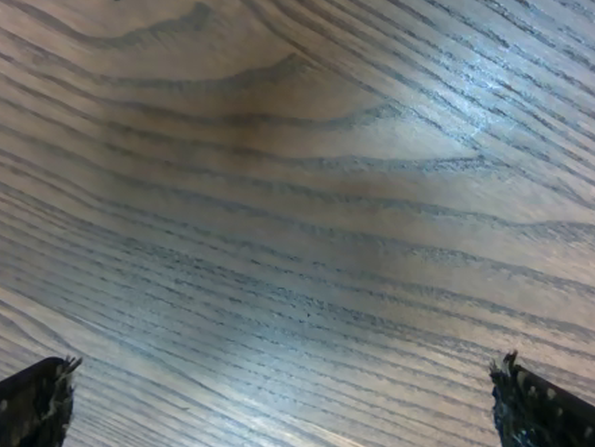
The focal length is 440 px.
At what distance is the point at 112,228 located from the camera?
151 mm

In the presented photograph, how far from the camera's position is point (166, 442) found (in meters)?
0.181

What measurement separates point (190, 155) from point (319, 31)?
5.5 centimetres

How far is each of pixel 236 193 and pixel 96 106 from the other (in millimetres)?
52

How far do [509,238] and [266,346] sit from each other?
93 mm

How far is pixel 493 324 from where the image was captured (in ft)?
0.509

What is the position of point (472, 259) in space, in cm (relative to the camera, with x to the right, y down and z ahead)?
(5.9, 1.2, 14.8)

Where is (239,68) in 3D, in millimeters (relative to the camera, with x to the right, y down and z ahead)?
(-18, -47, 132)

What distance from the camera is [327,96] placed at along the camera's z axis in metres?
0.134

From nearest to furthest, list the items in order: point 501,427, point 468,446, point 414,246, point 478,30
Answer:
point 501,427, point 478,30, point 414,246, point 468,446

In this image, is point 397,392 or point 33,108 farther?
point 397,392

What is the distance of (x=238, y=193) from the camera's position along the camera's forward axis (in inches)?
5.70

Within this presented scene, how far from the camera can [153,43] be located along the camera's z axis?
0.131 m

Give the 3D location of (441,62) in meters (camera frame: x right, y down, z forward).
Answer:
(0.042, -0.047, 0.129)

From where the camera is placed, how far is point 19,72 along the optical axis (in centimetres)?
13.6

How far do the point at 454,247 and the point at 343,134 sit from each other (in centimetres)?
5.3

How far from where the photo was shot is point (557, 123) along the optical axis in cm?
13.3

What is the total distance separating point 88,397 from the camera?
0.175 m

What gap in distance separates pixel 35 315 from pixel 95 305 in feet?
0.082

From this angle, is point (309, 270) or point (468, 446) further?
point (468, 446)

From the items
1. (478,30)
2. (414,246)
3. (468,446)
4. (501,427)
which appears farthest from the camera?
(468,446)

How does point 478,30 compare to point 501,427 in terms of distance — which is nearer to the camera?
point 501,427
